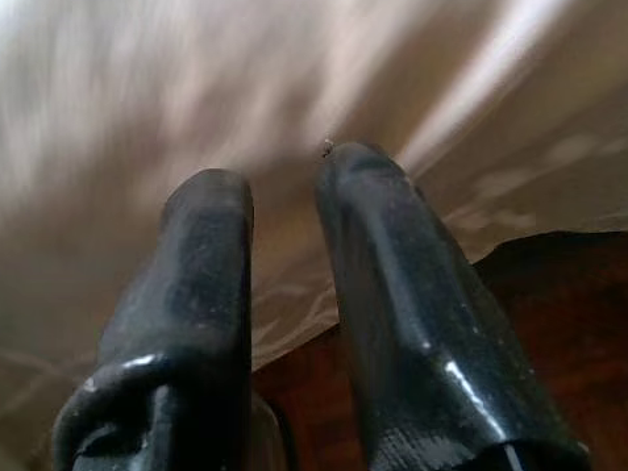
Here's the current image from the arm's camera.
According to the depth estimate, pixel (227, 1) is 0.092m from the camera.
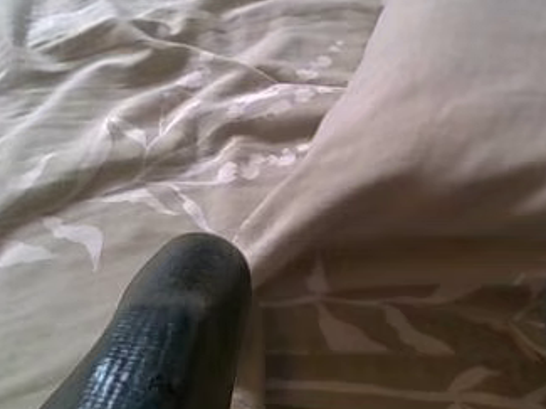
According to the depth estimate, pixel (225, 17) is 0.482m from the camera.
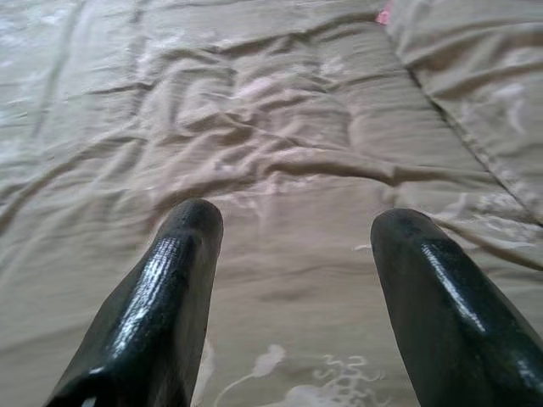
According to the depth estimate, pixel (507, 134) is 0.353m from the camera.
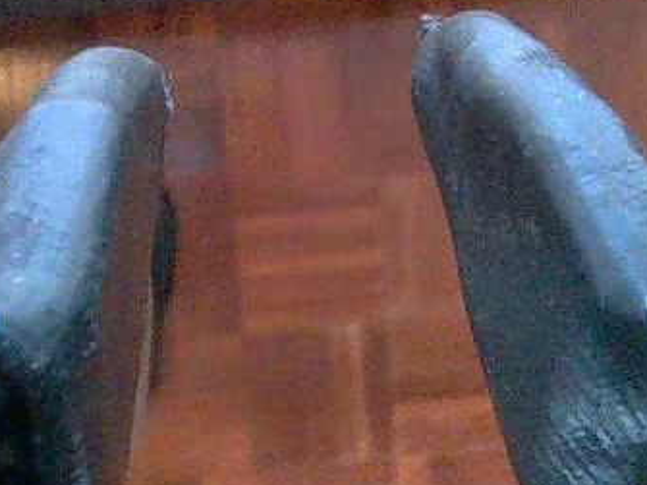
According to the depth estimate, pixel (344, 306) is 0.731m from the camera.
